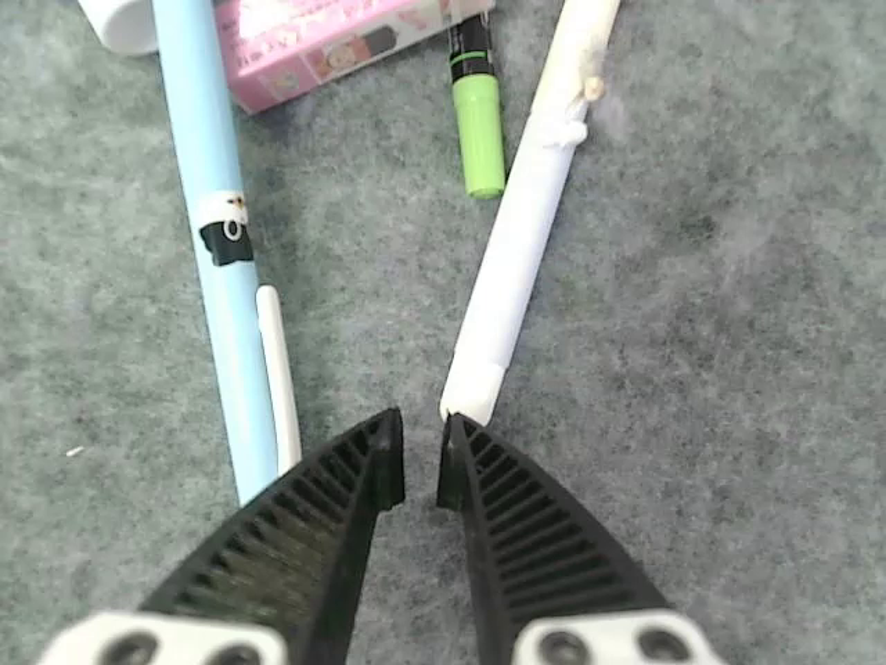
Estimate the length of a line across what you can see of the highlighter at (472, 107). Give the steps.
True span: about 1.0 cm
Endpoints: (455, 109), (501, 104)
Apparent span = sqrt((501 - 455)^2 + (109 - 104)^2) = 46 px
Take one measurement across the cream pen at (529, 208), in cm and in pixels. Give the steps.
True span: about 1.2 cm
Endpoints: (501, 199), (554, 216)
Apparent span = sqrt((554 - 501)^2 + (216 - 199)^2) = 56 px
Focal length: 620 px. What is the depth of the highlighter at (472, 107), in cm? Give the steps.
Depth = focal length * true span / apparent span = 620 * 1.0 / 46 = 13.5 cm
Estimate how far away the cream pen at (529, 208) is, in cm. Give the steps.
Depth = focal length * true span / apparent span = 620 * 1.2 / 56 = 13.3 cm
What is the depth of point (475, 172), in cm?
13.7
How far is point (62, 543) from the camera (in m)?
0.127
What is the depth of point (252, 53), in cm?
12.5
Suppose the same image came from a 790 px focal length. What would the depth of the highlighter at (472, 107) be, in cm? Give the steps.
Depth = focal length * true span / apparent span = 790 * 1.0 / 46 = 17.2 cm
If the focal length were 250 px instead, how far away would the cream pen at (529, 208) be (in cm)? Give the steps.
Depth = focal length * true span / apparent span = 250 * 1.2 / 56 = 5.4 cm
